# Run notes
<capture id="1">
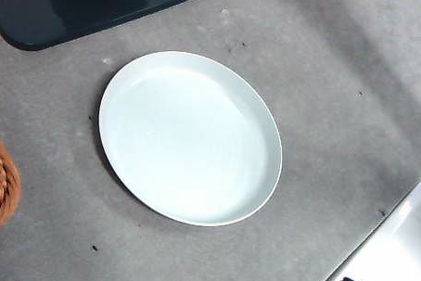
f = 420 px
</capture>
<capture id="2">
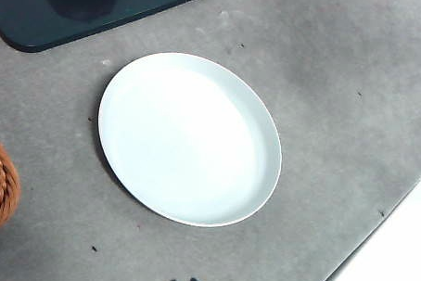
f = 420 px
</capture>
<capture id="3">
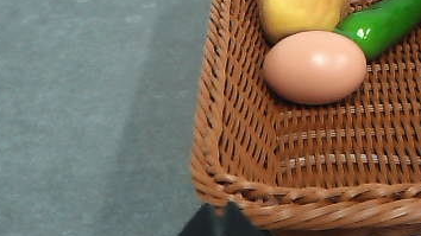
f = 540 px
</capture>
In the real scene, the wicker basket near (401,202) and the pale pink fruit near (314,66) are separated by twelve centimetres, point to point.
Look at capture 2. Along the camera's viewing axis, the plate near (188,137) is forty-two centimetres out.
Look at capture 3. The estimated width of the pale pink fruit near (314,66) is six centimetres.
